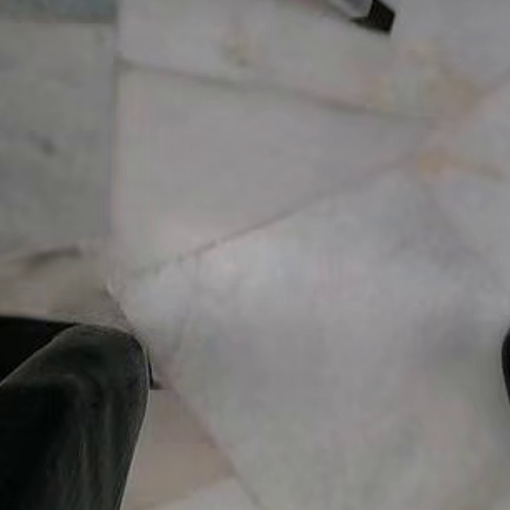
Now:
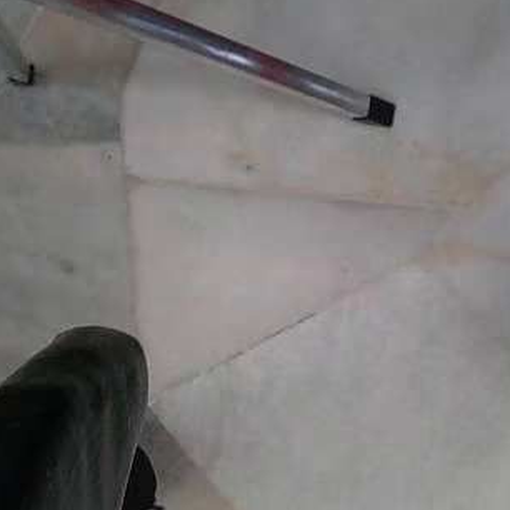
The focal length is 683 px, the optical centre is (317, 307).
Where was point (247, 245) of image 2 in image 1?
[232, 138]
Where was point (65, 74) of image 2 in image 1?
out of view
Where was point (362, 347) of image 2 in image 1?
[336, 248]
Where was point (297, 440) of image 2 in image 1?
[260, 337]
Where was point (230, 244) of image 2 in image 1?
[215, 135]
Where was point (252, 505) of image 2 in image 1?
[207, 401]
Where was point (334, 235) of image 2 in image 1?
[320, 135]
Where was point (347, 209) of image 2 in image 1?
[336, 110]
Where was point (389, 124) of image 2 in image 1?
[387, 30]
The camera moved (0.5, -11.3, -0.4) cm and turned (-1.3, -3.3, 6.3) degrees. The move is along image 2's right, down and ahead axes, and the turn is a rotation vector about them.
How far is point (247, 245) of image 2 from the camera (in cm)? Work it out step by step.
Same point in image 1: (232, 138)
Lens distortion: small
Corrected for the turn = (232, 138) rotated by (1.3, 3.3, -6.3) degrees = (252, 131)
Parallax in y = 131 - 245 = -114 px
Pixels from centre = 131 - 307 = -176 px
Depth = (focal length * move down - pixels from centre * move ahead) / parallax = (683 * (-11.3) - (-176) * (-0.4)) / (-114) = (-7717.9 - 70.4) / (-114) = -7788.3 / (-114) = 68.3 cm
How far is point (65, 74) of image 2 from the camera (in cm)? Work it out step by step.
Same point in image 1: out of view, so can't triangulate
Depth by eye: about 72.7 cm
